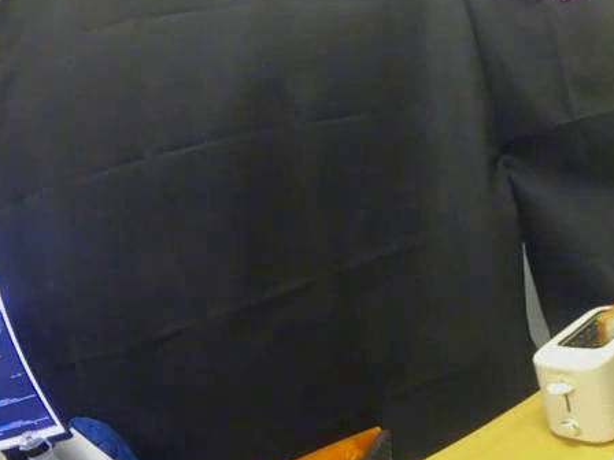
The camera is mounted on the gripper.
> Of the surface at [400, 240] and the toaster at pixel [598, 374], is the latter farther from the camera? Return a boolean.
false
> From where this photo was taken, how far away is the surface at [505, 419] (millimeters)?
about 651 millimeters
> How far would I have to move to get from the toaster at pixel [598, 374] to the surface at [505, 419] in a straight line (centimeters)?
about 26.5 centimeters
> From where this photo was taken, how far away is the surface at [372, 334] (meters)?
about 0.946 meters
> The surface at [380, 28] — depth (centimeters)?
about 102.6 centimeters
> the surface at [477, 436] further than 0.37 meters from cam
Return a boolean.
true
